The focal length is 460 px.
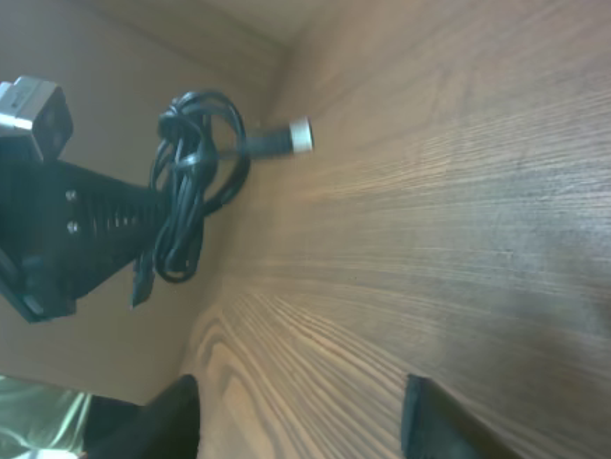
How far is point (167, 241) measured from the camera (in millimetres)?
259

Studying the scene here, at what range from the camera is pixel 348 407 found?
1.072 ft

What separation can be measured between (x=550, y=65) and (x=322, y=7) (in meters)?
0.59

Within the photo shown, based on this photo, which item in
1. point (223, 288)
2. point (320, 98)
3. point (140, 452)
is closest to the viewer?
point (140, 452)

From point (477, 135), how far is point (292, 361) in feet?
0.87

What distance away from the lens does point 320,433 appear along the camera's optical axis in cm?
34.9

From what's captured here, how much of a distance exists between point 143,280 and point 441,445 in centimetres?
23.9

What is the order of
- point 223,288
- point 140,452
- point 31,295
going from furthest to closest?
point 223,288 → point 31,295 → point 140,452

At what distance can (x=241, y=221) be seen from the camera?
2.617 ft

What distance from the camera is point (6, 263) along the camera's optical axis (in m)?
0.21

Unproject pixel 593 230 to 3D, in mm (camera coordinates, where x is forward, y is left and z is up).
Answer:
(201, -129, 0)

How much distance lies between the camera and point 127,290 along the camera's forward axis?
2.803 feet

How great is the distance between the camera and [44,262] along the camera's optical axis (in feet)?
0.73

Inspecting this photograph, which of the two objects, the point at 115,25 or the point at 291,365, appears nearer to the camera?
the point at 291,365

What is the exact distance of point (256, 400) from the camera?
484mm

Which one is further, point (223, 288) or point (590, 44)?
point (223, 288)

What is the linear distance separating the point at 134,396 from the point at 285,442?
586 millimetres

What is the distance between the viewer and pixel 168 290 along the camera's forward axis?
876 millimetres

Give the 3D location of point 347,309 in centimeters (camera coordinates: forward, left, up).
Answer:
(37.4, -3.5, -6.6)

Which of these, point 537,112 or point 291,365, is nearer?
point 537,112

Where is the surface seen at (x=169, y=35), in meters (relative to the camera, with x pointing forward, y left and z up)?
(0.880, 0.264, 0.377)

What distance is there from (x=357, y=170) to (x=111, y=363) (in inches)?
26.18

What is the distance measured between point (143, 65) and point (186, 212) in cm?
72.8
